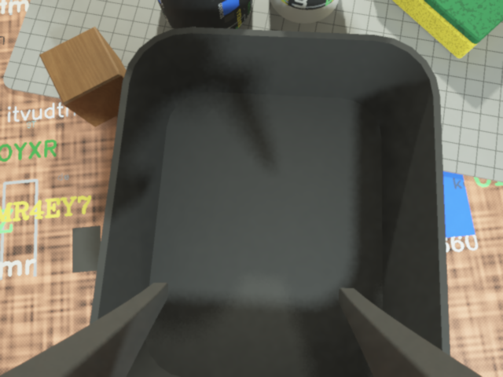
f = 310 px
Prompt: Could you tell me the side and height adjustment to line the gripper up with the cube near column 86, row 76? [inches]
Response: 4 in to the left, 4 in up

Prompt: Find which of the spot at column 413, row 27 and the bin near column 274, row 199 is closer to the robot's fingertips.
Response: the bin

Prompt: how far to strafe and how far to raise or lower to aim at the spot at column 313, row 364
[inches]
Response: 2 in to the right, 3 in down

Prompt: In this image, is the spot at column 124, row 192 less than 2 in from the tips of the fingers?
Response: no

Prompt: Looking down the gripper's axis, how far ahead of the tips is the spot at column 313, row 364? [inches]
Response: 3 in

